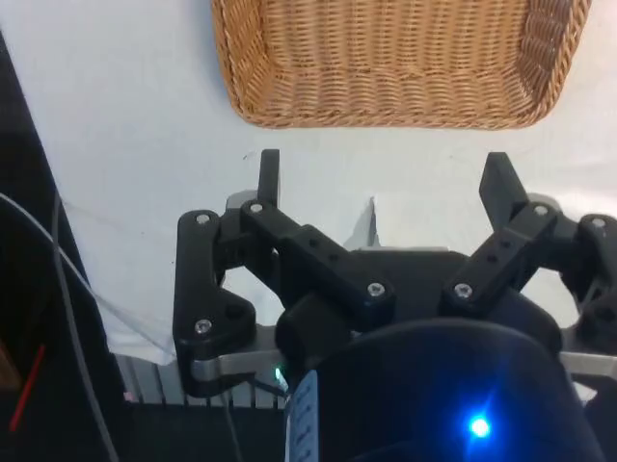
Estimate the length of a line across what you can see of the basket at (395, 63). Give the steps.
Real size ≈ 30.1 cm
Edge pixels: (220, 64), (570, 64)
Size in the image = 570 - 220 = 350 px
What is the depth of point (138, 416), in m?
1.233
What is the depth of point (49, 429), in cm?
137.5
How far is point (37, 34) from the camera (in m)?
0.560
